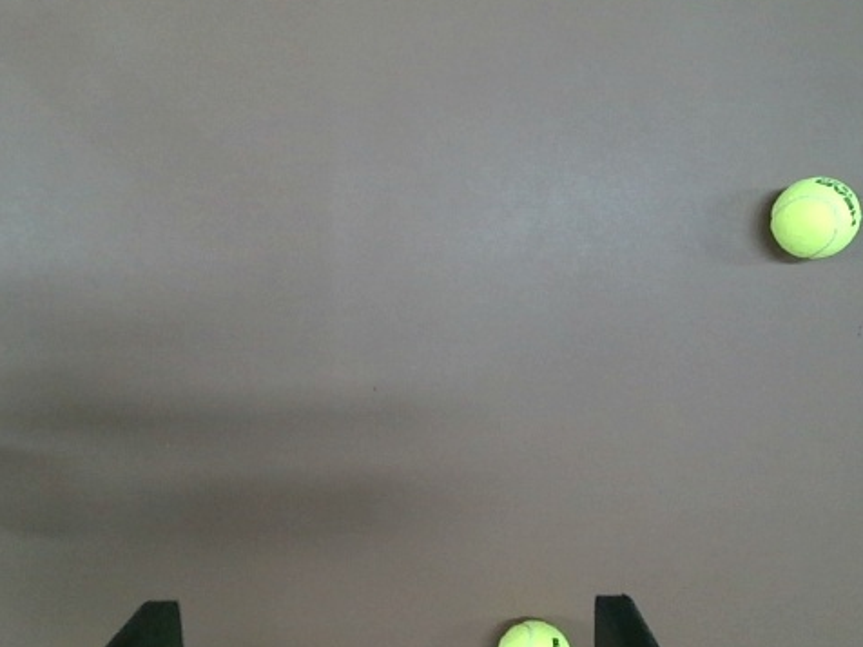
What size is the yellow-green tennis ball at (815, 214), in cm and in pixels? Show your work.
Actual size ≈ 6.4 cm
Opposite edges: (815, 178), (815, 258)
Apparent size = 258 - 178 = 80 px
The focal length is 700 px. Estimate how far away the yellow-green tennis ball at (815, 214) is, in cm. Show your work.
Depth = focal length · actual size / apparent size = 700 · 6.4 / 80 = 56.0 cm
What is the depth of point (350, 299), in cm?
63.3
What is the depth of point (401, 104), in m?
0.615
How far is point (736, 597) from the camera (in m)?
0.647
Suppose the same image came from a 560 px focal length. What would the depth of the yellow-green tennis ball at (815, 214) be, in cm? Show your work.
Depth = focal length · actual size / apparent size = 560 · 6.4 / 80 = 44.8 cm
